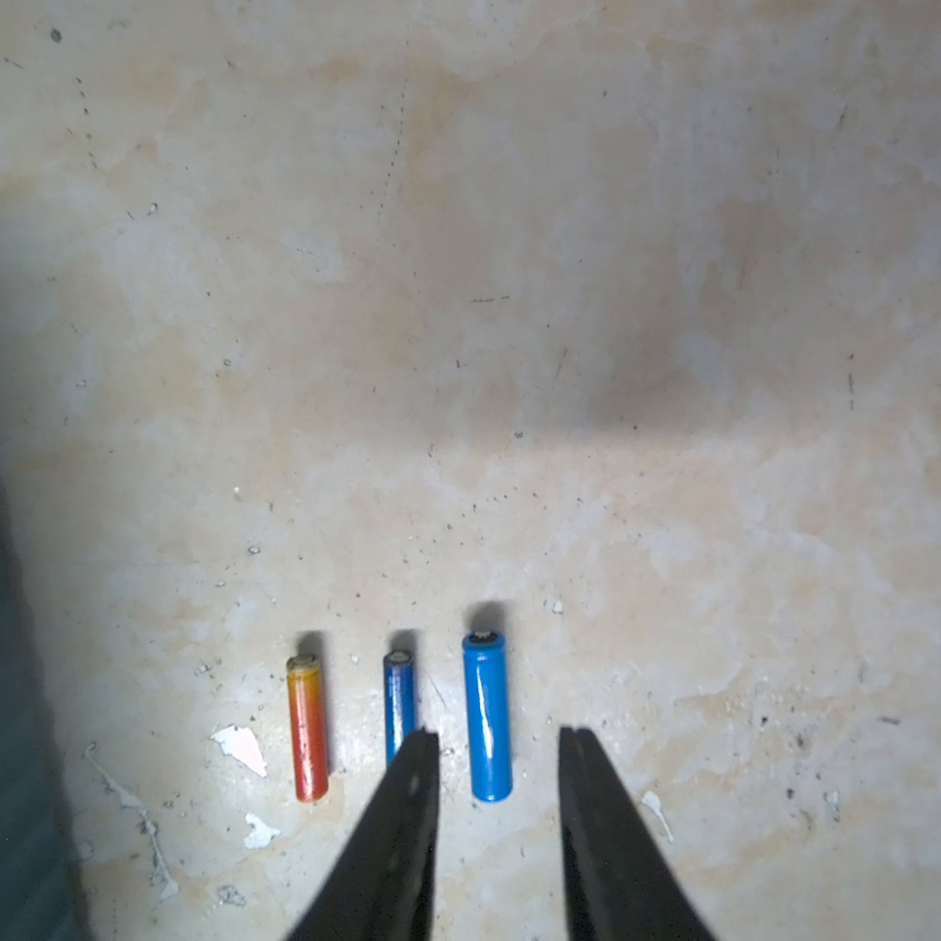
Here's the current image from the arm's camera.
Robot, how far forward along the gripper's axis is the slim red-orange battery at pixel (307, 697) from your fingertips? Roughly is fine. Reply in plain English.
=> That'd be 0.05 meters.
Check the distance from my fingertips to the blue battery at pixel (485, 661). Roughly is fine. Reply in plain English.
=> 0.07 meters from the fingertips.
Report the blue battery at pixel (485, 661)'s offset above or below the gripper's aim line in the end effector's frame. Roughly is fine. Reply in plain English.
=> The TCP, moving up or down in the gripper's frame to center on the blue battery at pixel (485, 661), needs to go 0.04 meters down.
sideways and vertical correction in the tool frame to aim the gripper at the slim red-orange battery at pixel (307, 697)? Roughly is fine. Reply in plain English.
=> Go 0.05 meters to the left and 0.05 meters down.
